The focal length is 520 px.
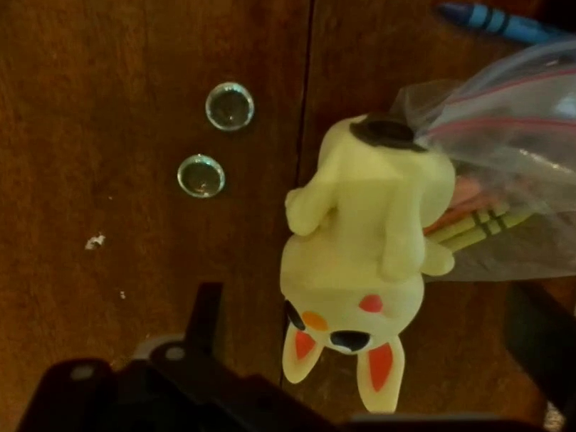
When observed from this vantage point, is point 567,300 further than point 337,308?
Yes

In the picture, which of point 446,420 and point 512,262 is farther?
point 512,262

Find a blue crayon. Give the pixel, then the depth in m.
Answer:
(508, 25), 0.193 m

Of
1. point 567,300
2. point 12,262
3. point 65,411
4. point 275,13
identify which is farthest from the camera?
point 567,300

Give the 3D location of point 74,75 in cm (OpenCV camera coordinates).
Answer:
(-8.2, -5.4, 20.0)

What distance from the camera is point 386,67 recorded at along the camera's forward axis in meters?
0.204

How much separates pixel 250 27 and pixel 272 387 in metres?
0.142

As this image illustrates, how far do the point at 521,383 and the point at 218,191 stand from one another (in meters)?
0.202

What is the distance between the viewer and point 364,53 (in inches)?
7.93

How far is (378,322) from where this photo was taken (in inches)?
7.88

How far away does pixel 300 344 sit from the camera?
254 millimetres

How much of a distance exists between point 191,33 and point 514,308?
0.145 metres

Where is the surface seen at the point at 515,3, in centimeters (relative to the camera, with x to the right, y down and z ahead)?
(8.3, -7.7, 19.6)

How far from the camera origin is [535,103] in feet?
0.502

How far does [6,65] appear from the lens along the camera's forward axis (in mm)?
196

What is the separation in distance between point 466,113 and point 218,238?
12.6 centimetres

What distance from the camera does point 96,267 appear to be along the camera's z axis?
0.244m

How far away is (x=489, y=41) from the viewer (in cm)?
20.1
